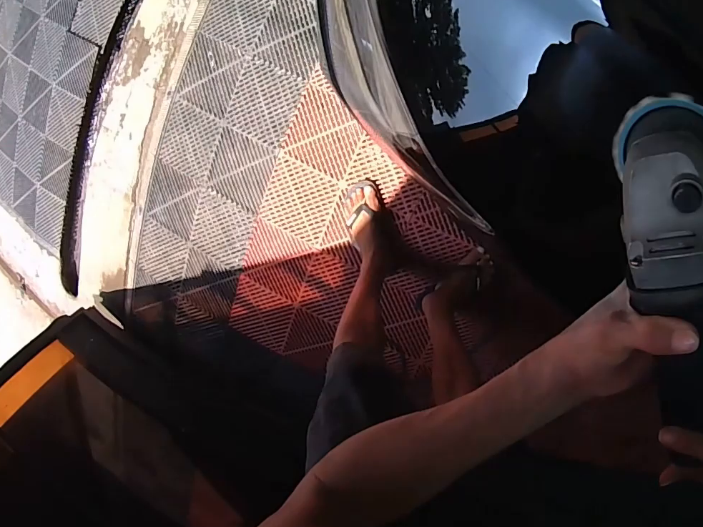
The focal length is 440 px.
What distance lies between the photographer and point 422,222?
1.127m

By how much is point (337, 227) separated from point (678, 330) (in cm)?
103.9

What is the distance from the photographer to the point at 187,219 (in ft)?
4.381

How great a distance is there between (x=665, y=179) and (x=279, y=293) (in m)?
1.217

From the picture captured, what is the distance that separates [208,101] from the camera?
46.54 inches

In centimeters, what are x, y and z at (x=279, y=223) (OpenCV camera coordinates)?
(-20.7, -10.6, 124.3)

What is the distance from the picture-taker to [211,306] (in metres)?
1.427

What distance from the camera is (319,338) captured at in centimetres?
134.6

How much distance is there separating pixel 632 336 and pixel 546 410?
0.337ft

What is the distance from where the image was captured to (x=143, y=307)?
1532mm

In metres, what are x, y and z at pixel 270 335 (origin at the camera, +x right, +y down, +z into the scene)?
(-0.271, 0.231, 1.399)

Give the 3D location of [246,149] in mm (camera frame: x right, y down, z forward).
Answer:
(-308, -302, 1188)

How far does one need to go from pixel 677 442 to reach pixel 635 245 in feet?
0.521

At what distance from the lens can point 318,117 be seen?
1.093 metres

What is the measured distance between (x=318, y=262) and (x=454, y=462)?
969mm

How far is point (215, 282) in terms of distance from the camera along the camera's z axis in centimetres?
138.8

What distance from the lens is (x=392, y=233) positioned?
3.742 ft
